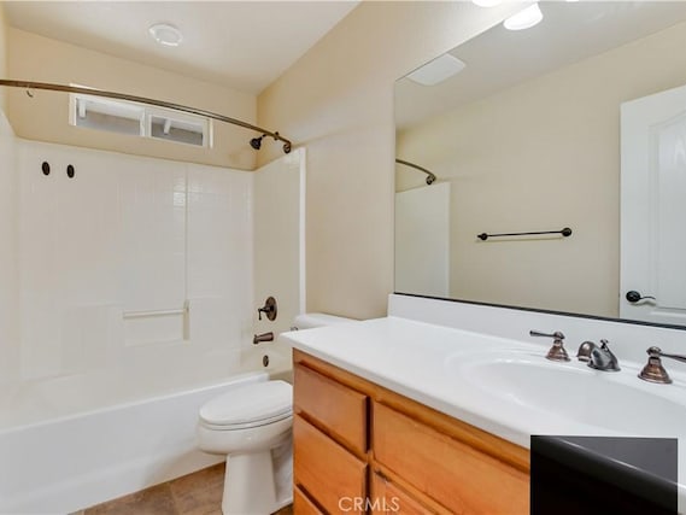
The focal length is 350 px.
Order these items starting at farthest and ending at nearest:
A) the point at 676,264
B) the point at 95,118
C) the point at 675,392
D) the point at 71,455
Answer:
the point at 95,118
the point at 71,455
the point at 676,264
the point at 675,392

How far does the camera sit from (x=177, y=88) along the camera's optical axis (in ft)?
8.24

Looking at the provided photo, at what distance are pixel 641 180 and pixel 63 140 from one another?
9.41ft

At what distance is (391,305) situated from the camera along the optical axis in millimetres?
1533

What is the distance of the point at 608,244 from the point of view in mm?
933

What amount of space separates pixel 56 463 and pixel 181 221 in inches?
60.3

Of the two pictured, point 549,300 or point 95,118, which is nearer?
point 549,300

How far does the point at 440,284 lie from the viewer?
1.37 metres

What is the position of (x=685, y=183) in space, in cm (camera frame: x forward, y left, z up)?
(81, -81, 17)

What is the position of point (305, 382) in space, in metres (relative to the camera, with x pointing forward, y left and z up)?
(1.13, 0.12, -0.41)

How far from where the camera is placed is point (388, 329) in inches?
50.7

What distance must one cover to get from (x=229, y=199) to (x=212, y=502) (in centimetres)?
196

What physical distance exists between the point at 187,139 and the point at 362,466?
8.39 ft

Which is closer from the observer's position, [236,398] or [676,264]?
[676,264]

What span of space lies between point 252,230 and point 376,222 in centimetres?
150

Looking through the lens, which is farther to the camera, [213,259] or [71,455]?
[213,259]

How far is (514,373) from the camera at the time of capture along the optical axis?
0.92 meters

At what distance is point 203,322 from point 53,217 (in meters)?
1.11

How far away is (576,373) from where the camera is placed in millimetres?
829

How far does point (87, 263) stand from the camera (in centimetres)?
221

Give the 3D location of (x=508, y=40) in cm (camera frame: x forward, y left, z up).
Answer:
(117, -56, 73)

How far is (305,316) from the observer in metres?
1.87

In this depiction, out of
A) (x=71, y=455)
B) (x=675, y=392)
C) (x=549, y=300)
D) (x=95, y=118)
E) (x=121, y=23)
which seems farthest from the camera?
(x=95, y=118)
